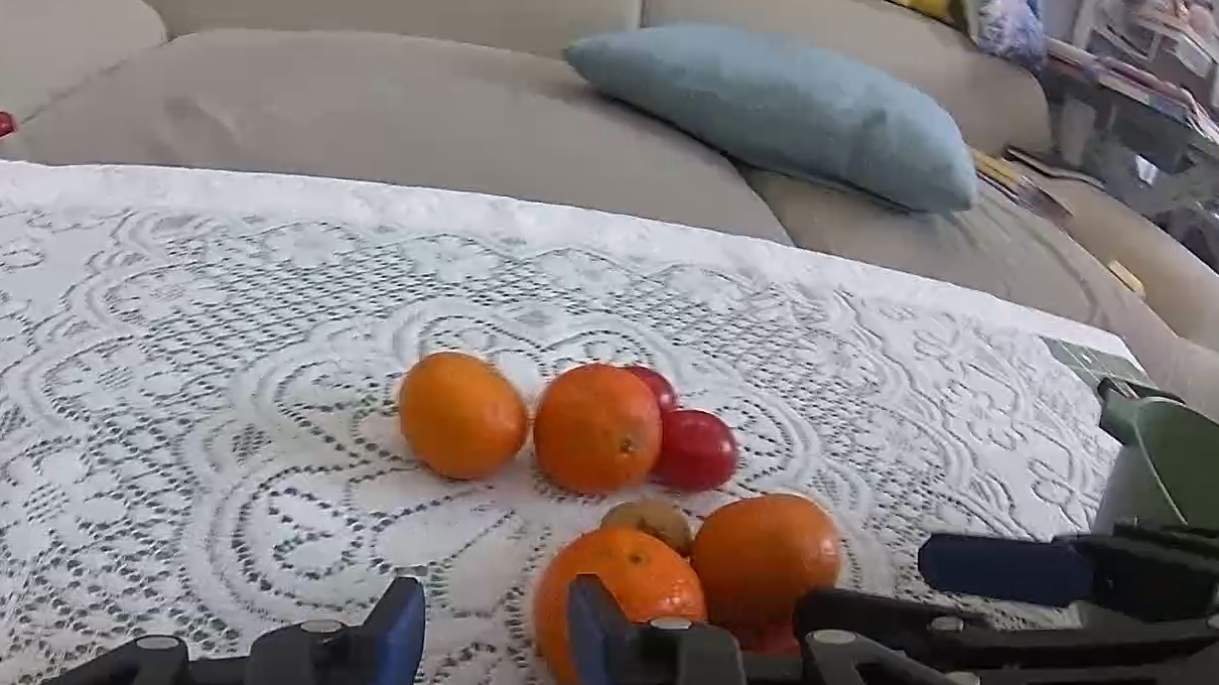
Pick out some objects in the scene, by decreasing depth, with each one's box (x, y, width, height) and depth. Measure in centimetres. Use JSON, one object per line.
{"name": "blue pillow", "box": [566, 24, 411, 189], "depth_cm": 67.1}
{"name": "beige cushion", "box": [10, 30, 779, 211], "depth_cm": 60.3}
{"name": "orange fruit", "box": [534, 365, 128, 131], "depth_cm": 24.1}
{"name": "orange fruit", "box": [399, 353, 130, 127], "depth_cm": 23.6}
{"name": "orange fruit", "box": [690, 494, 151, 140], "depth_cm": 19.8}

